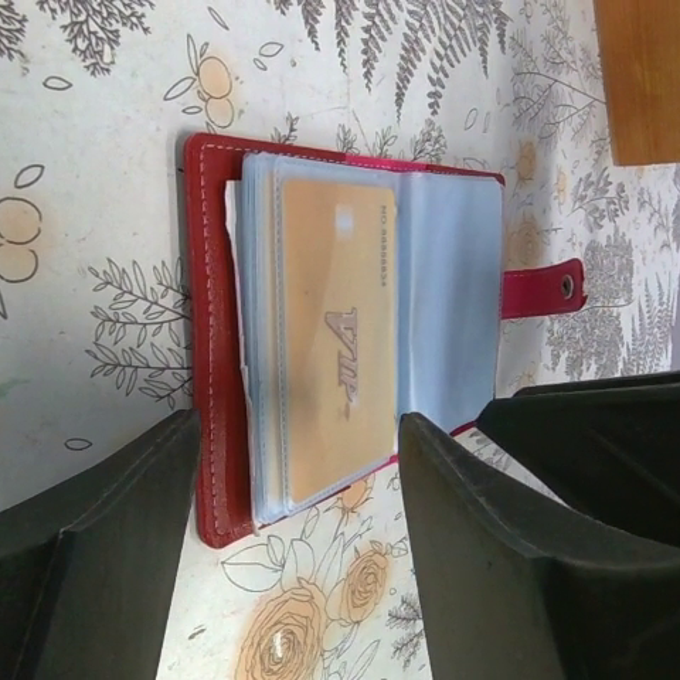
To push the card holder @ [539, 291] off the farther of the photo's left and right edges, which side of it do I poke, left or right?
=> right
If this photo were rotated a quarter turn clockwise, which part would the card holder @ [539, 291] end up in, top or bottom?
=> bottom
